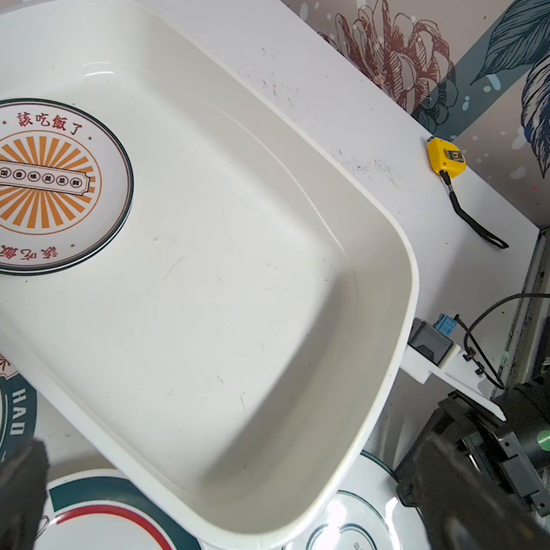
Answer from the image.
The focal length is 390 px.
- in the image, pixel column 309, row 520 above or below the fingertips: below
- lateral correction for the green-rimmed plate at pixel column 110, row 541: left
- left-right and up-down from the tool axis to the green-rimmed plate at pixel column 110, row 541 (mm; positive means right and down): [-88, 225]
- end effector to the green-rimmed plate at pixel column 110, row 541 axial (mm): 94
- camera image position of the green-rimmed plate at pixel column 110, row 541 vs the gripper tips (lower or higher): lower
